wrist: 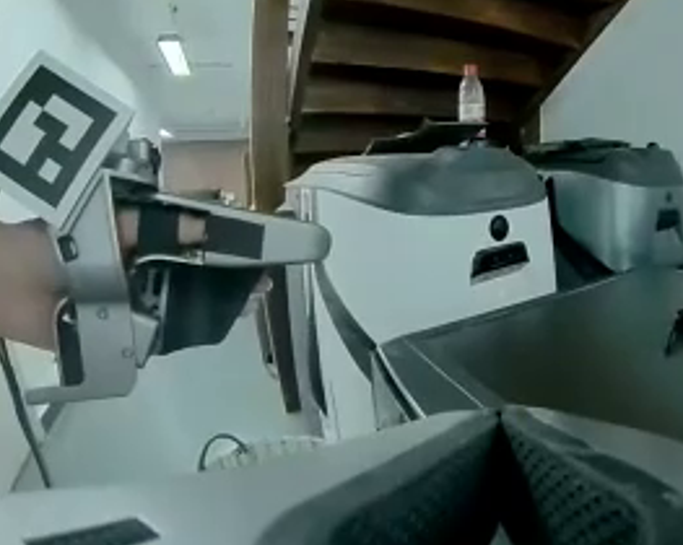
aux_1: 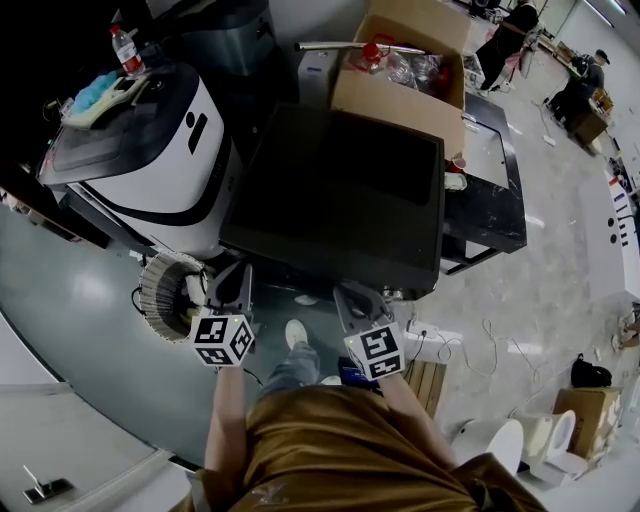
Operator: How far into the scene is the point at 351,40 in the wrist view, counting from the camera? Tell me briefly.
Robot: 1353 millimeters from the camera.
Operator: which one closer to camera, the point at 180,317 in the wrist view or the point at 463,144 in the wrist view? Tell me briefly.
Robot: The point at 180,317 in the wrist view, I think.
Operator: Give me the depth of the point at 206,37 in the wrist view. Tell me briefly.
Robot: Roughly 3766 millimeters from the viewpoint.
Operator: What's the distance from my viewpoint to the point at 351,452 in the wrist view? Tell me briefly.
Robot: That's 95 millimeters.
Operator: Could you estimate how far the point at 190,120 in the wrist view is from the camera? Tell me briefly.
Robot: It's roughly 4718 millimeters from the lens.
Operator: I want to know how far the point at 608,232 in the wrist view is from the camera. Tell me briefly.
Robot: Looks like 952 millimeters.
